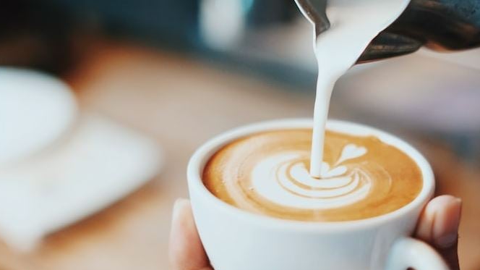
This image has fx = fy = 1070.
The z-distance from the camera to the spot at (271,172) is 17.0 in.
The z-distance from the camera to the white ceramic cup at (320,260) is 15.0 in.
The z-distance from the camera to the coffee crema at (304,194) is 16.3 in.
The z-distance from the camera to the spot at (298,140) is 18.1 in.
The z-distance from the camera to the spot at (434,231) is 15.2 in.
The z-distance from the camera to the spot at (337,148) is 17.9 in.
